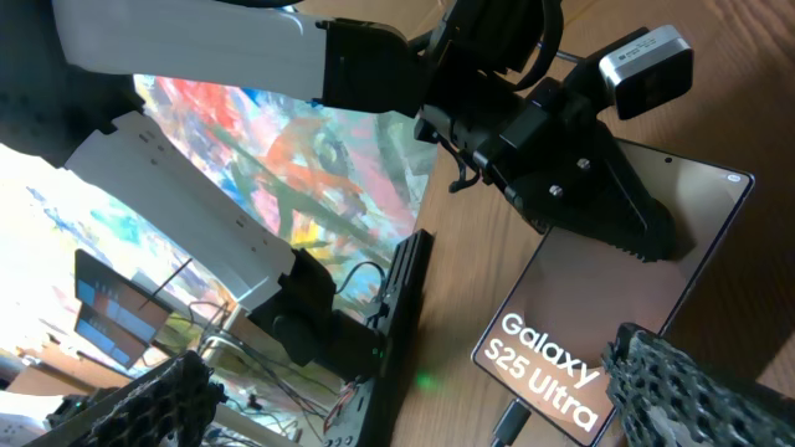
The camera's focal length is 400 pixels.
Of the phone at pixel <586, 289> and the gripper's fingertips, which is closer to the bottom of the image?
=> The gripper's fingertips are nearer the bottom of the image than the phone at pixel <586, 289>.
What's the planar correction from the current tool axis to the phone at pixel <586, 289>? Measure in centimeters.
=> Move the gripper 10.2 centimeters to the right and 5.1 centimeters down.
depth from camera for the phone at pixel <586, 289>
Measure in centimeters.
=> Roughly 21.4 centimeters.
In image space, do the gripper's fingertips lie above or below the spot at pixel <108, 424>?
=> In the image, the gripper's fingertips are above the spot at pixel <108, 424>.
